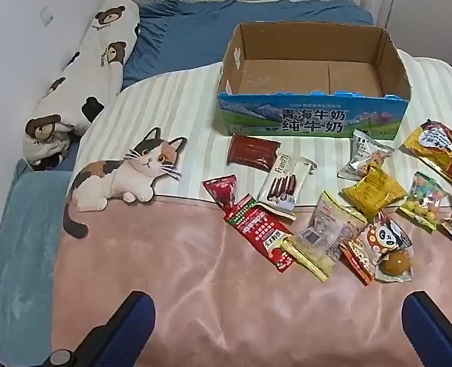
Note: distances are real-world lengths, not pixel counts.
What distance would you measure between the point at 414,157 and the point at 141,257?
1.316 ft

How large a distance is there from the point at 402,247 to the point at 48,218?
726 mm

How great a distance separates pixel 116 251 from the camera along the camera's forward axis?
382mm

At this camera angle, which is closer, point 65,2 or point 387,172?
point 387,172

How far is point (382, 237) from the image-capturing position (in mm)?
328

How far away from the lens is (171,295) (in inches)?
13.79

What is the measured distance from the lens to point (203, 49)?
1.04 m

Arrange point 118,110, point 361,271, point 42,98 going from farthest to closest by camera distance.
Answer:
point 42,98 > point 118,110 > point 361,271

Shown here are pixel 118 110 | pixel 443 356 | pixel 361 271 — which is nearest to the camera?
pixel 443 356

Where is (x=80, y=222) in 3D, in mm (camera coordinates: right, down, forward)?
(-216, 53, 412)

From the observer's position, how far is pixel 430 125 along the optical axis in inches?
15.05

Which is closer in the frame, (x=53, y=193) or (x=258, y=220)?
(x=258, y=220)

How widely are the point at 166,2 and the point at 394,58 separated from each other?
121.3cm

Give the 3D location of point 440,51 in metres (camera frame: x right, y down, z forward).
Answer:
(1.296, -0.877, 1.430)

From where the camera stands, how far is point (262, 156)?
0.42 m

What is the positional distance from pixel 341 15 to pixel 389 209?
110.9 cm

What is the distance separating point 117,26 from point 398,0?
1379 millimetres

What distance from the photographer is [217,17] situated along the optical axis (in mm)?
1164

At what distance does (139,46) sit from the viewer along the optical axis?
42.83 inches

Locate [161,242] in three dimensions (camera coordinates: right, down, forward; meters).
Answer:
(-0.084, 0.074, 0.382)

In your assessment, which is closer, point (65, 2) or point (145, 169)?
point (145, 169)

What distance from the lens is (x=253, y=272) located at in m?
0.36

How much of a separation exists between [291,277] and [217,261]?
3.69 inches
